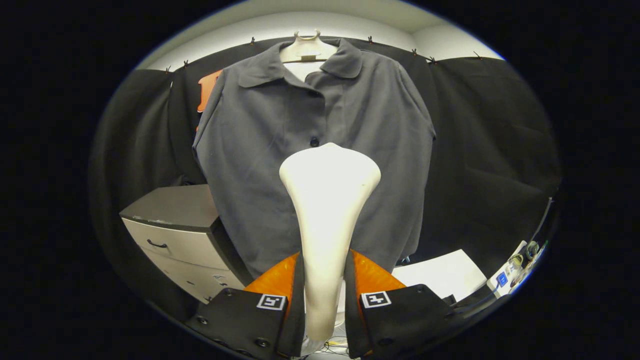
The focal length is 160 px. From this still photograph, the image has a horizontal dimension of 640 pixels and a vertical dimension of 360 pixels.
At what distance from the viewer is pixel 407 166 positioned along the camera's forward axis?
0.947 ft

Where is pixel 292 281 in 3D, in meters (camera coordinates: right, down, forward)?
(-0.021, 0.071, 0.088)

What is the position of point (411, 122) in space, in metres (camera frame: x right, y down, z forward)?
(0.172, -0.145, 0.269)

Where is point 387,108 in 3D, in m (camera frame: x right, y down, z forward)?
(0.123, -0.175, 0.270)

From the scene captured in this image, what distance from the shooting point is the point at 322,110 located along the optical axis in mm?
260

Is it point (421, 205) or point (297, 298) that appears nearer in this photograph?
point (297, 298)

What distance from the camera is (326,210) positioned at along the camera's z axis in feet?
0.445

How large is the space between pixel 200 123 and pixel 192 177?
3.785 feet

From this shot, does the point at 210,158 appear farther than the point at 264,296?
Yes

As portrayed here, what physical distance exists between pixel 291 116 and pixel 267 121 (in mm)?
46

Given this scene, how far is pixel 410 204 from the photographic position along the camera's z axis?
30.6cm

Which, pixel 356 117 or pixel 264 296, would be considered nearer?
pixel 264 296

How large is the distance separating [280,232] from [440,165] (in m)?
1.253

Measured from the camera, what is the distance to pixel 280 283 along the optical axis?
0.278ft

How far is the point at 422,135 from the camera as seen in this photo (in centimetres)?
26.2

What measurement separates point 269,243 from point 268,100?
13.17 inches

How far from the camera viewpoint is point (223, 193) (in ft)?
0.936

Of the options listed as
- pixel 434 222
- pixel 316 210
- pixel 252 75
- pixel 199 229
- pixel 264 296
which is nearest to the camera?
pixel 264 296

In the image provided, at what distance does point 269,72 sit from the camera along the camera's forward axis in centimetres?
22.2

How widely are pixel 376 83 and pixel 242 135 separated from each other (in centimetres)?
29.1

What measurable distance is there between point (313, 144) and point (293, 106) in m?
0.089

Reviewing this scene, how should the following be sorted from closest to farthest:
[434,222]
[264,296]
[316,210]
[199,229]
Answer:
[264,296] < [316,210] < [199,229] < [434,222]

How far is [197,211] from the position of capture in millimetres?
381
